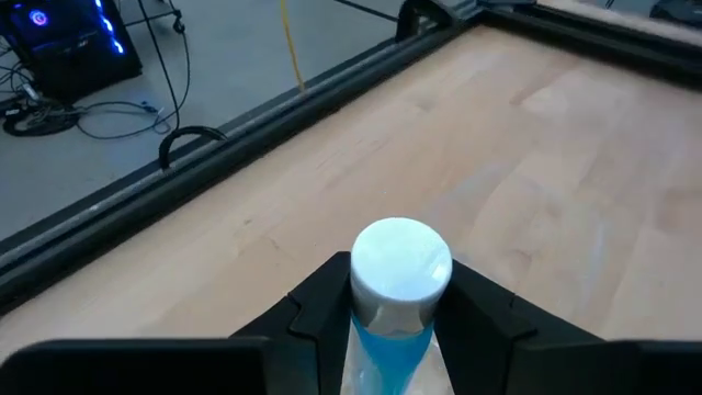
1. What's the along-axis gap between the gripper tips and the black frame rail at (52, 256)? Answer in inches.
3.3 inches
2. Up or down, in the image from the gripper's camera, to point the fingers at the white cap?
up
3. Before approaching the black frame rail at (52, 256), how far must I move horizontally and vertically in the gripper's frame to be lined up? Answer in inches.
7.3 inches to the left / 1.7 inches down
